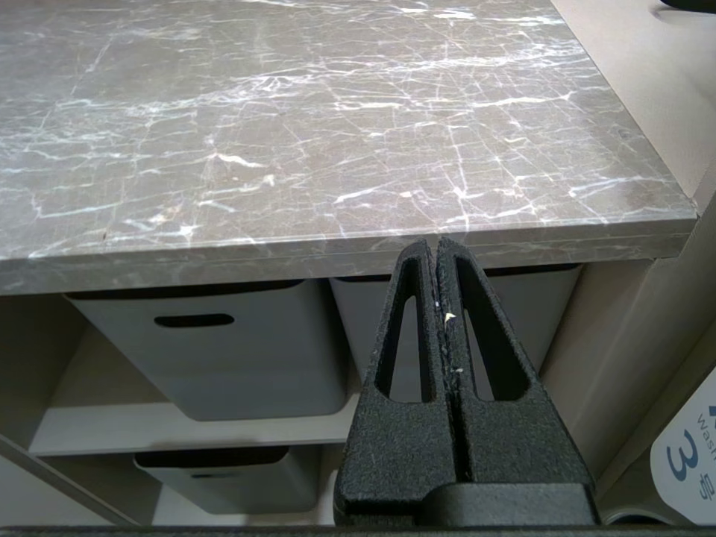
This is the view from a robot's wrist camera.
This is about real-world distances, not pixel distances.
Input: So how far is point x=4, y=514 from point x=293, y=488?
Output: Estimated: 465 millimeters.
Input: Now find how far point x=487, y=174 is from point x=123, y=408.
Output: About 636 millimeters.
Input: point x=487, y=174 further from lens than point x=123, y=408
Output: no
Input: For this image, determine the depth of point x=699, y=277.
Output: Its depth is about 330 millimeters.
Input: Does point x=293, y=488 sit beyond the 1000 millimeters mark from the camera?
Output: no
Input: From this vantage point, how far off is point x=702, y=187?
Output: Its depth is about 292 millimeters.
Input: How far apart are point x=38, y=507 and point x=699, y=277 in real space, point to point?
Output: Best guess: 976 millimeters.
